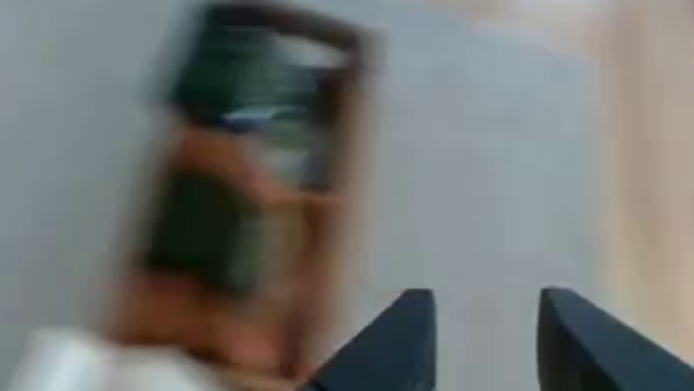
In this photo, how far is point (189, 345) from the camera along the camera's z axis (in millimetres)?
241

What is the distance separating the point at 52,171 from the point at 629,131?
32.7 cm

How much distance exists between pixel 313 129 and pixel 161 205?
4.07 inches

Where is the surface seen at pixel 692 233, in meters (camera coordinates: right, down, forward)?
(0.200, 0.022, 0.423)

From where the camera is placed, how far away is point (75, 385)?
221 mm

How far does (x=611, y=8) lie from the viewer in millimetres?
526

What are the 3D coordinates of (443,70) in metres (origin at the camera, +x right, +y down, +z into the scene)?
(0.057, -0.073, 0.438)

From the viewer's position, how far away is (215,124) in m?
0.295

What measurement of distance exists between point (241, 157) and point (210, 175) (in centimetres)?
2.1

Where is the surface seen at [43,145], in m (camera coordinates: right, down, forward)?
(-0.133, -0.022, 0.340)

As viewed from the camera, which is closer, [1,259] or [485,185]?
[1,259]

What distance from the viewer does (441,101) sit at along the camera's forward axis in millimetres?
425

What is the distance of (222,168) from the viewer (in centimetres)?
28.0

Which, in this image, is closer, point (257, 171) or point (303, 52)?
point (257, 171)

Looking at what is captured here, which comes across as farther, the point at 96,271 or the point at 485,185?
the point at 485,185

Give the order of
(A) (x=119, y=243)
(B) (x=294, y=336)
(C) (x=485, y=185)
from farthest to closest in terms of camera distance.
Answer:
1. (C) (x=485, y=185)
2. (A) (x=119, y=243)
3. (B) (x=294, y=336)

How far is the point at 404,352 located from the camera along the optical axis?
0.268 ft

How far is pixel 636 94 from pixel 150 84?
304 mm

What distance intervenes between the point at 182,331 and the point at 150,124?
0.148 m

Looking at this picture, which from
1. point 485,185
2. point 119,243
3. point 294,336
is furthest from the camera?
point 485,185

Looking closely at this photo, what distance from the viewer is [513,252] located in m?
0.386

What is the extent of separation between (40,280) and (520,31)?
0.321 meters

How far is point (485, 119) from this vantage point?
0.427 m
